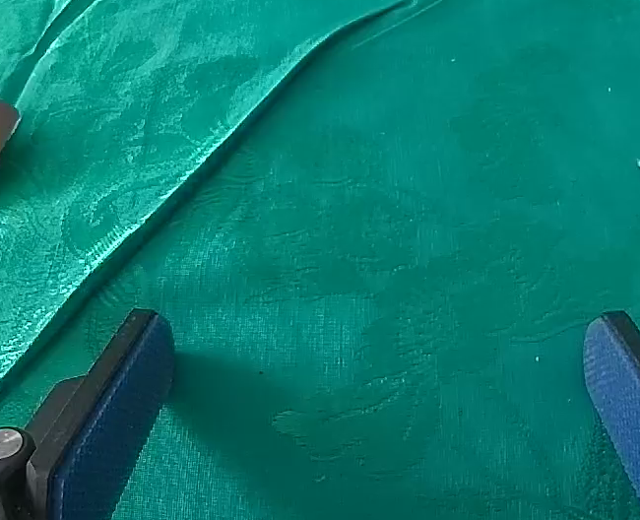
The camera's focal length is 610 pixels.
Q1. distance camera the point at (465, 421)
A1. about 4.5 inches

Q2. Where along the depth axis is the point at (25, 350), counting from the camera?
A2. about 5.1 inches

Q3. Where along the depth axis is the point at (24, 296), counting from the camera?
A3. about 5.3 inches

Q4. Estimate, in the real 3D scene, the distance from the point at (181, 170) to the point at (25, 350).
A4. about 2.3 inches

Q5. Between the point at (181, 170) and the point at (634, 301), what's closest to the camera?
A5. the point at (634, 301)

